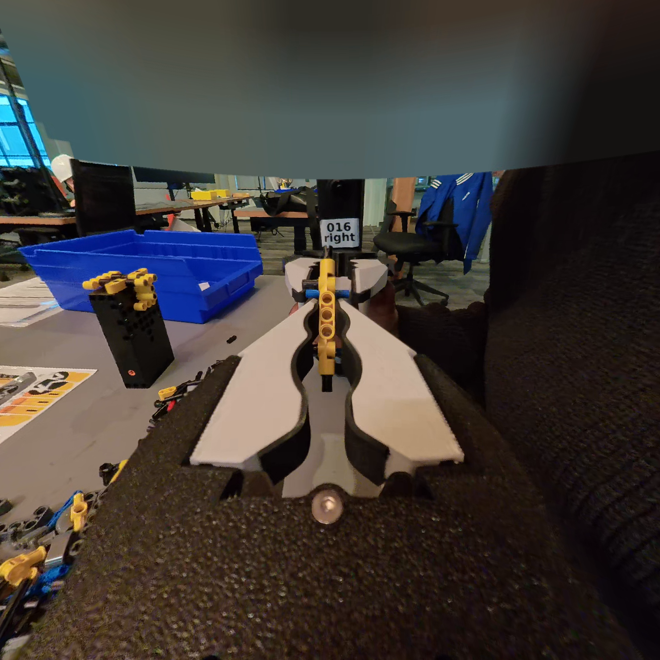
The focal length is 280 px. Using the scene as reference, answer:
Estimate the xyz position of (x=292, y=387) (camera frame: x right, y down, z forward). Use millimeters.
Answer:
(-11, 17, 83)

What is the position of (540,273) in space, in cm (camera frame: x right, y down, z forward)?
(13.1, -3.5, 17.2)

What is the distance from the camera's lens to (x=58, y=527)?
0.543ft

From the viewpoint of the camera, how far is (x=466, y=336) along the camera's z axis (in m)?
0.325

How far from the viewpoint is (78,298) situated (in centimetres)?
44.1

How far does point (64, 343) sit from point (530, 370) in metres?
0.513

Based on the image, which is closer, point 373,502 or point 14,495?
point 373,502

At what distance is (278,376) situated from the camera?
0.284ft

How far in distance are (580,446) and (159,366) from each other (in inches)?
13.92

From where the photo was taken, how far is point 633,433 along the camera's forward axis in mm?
108

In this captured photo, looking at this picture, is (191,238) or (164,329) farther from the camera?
(191,238)

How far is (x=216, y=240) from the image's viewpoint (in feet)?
1.840

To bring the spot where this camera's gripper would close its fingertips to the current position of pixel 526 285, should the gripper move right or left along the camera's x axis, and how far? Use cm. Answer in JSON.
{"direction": "right", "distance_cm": 13.2}

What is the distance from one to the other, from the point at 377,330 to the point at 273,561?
0.079 m

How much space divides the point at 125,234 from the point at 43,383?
39.2 cm

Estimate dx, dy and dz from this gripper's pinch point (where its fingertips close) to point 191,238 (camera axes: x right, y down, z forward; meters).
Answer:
(-0.285, -0.174, 0.417)

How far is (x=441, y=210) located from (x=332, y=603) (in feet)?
7.783

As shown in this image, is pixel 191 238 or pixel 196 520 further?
pixel 191 238

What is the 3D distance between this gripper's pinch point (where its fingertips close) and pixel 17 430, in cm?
30.0

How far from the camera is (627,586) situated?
109 millimetres

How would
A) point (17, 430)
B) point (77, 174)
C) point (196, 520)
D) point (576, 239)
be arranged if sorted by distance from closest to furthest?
point (196, 520) < point (576, 239) < point (17, 430) < point (77, 174)

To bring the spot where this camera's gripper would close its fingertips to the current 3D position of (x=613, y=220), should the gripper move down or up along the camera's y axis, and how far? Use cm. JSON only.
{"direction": "up", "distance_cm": 3.7}

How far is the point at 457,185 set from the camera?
6.353 feet

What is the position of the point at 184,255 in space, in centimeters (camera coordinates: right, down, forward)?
(-30.8, -15.7, 58.6)

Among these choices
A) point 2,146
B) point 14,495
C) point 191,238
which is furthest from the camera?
point 2,146

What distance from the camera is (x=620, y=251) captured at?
128 mm

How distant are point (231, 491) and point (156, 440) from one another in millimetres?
24
